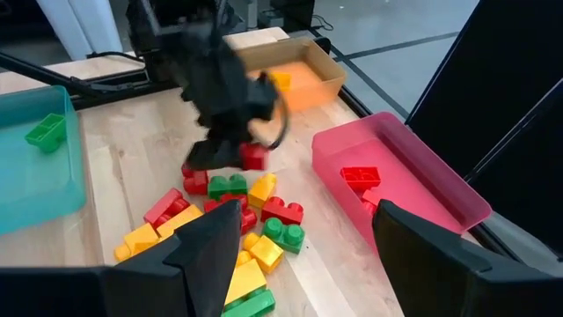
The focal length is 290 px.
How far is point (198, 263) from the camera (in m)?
0.06
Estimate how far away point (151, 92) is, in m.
0.63
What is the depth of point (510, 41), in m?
1.19
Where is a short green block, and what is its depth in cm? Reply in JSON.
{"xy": [46, 136], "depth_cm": 48.5}
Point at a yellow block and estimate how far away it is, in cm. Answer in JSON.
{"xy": [262, 188], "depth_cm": 46.4}
